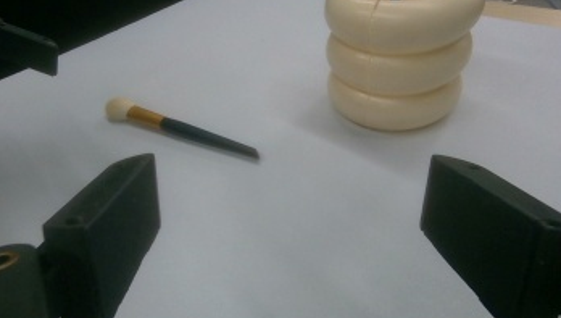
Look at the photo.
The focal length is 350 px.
Query: Which one is deeper in the image, the loose brush at pixel <179, 129> or the spot at <497, 144>?
Result: the loose brush at pixel <179, 129>
Query: Distance of the spot at <384, 15> from camera < 3.4 inches? (yes/no)
Result: no
Query: How far are the spot at <83, 136> and the loose brush at pixel <179, 129> from each other, in inches?
Result: about 4 inches
Query: How much distance separates the camera from the spot at <268, 181>, in inches?
Result: about 10 inches
Query: What's the camera's distance to the spot at <83, 136>, in inches?
Result: about 13 inches
Query: The spot at <331, 42> vs the spot at <2, 115>: is the first one nearer the camera? (yes/no)
Result: yes
Query: Could you tell me how far apart the spot at <497, 144> and the spot at <331, 42> really are, in inches?
Result: about 5 inches
Query: Not the pixel distance, the real one: how far is the spot at <355, 57> from the spot at <268, 181>, in inches?
Result: about 4 inches
